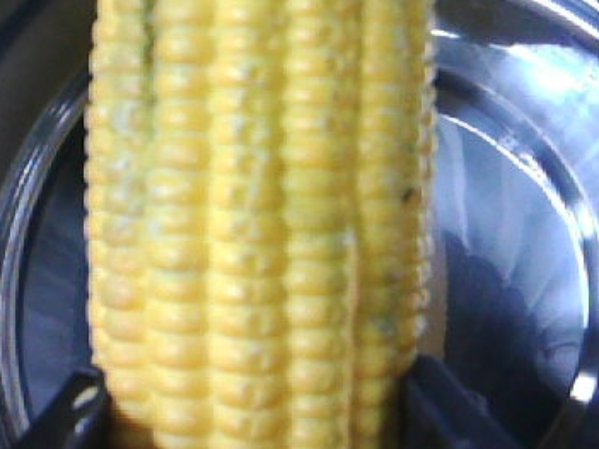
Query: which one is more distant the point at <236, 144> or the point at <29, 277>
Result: The point at <29, 277>
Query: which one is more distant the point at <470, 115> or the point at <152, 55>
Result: The point at <470, 115>
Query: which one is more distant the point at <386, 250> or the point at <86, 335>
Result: The point at <86, 335>
